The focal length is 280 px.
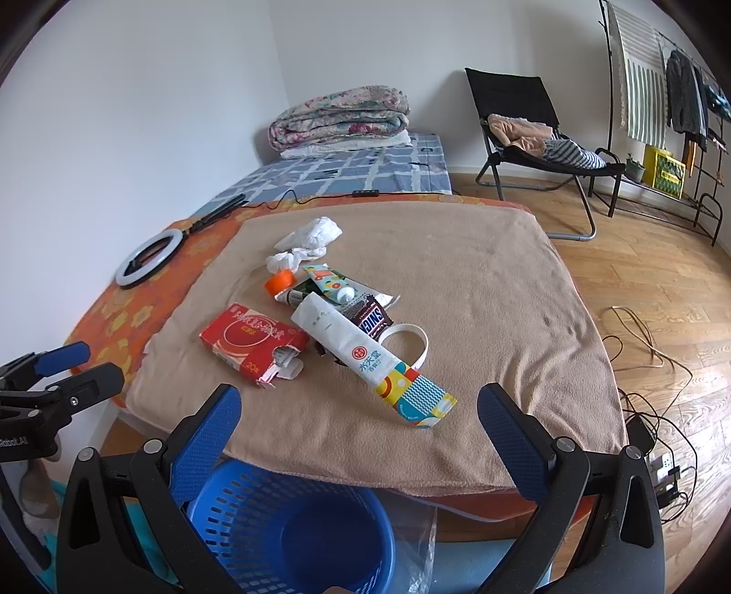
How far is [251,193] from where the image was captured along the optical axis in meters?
0.950

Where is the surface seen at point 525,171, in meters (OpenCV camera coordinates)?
(1.120, -0.899, 1.507)

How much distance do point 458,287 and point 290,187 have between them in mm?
774

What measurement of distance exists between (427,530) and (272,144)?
5.382 ft

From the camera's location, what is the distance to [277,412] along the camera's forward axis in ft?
0.890

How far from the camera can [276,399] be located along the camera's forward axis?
0.283 meters

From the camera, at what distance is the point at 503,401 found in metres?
0.089

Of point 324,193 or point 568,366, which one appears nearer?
point 568,366

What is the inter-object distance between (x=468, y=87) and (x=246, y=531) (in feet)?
7.003

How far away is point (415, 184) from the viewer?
0.760 m

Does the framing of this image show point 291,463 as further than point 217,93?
No

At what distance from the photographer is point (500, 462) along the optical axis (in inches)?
7.97

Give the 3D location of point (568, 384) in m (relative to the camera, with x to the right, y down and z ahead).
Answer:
(0.231, 0.089, 0.238)

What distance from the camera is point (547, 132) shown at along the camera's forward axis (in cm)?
95.1

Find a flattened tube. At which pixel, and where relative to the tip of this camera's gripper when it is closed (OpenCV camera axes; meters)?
[365, 360], offset (0.005, 0.017, 0.132)

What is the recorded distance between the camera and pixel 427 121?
1.499 metres

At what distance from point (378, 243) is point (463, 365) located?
27.2cm

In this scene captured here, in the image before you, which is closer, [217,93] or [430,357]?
[430,357]
